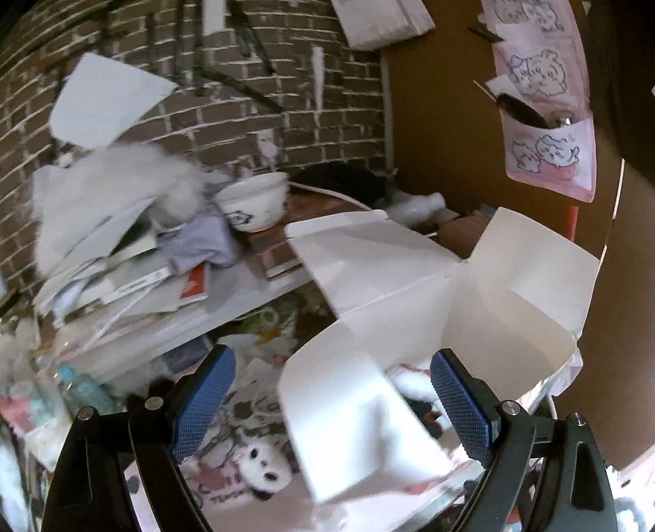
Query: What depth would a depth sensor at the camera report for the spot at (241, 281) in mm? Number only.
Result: 359
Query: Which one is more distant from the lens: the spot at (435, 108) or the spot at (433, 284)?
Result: spot at (435, 108)
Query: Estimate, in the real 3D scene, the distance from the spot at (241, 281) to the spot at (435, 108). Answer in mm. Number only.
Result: 561
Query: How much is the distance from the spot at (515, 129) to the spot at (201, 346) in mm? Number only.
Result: 604
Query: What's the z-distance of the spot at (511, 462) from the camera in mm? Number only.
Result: 41
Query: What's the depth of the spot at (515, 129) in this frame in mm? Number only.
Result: 332
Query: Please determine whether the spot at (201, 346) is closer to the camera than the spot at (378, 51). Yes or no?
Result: yes
